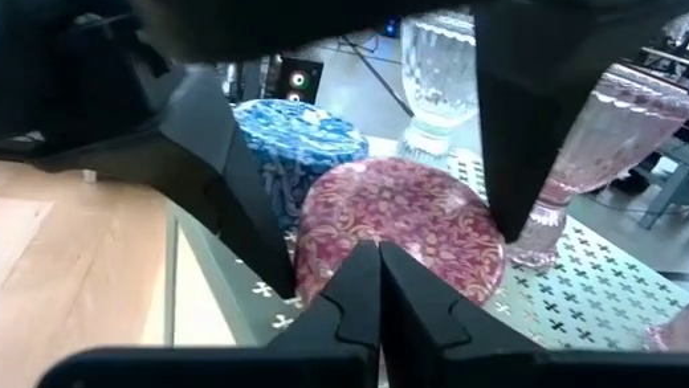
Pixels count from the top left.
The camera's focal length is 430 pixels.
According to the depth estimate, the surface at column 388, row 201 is 0.130 m from the camera.
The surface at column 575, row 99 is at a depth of 0.117 m.
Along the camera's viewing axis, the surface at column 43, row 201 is 0.354 m out.
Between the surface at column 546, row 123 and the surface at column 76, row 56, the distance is 0.116 m.
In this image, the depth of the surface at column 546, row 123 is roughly 0.123 m.
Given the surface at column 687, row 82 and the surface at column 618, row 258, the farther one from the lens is the surface at column 687, row 82.
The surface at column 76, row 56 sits 0.076 m from the camera.
